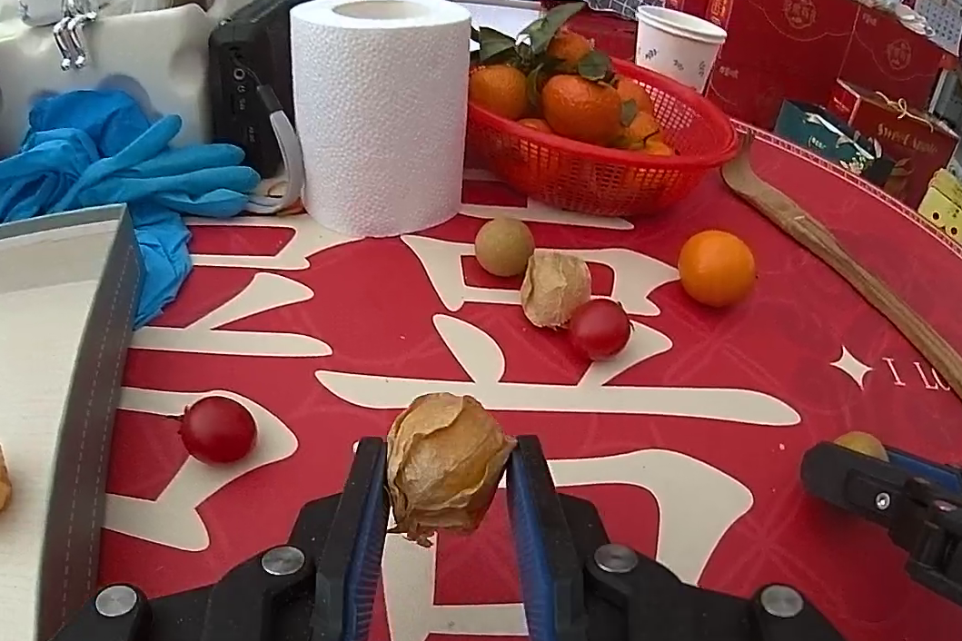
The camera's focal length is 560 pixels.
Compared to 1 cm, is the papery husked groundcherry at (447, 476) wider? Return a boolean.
true
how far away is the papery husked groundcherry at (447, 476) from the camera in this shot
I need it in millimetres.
It's roughly 105 mm from the lens.
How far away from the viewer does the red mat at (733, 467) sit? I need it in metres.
Its depth is about 0.174 m.
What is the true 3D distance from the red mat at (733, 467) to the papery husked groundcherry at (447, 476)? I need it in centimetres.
They're about 12.4 cm apart.
